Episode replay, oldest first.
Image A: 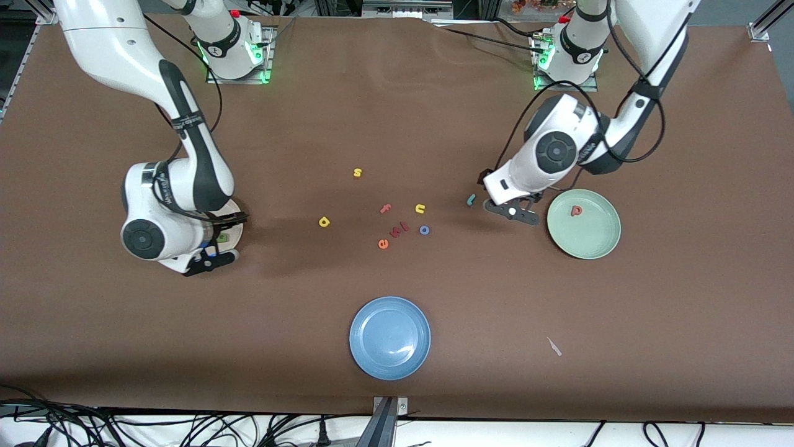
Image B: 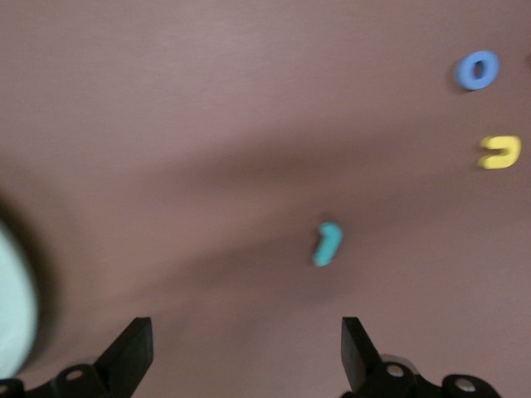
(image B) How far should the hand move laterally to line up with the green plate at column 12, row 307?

17.4 centimetres to the left

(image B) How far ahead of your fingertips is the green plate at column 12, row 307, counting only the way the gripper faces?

around 6.5 centimetres

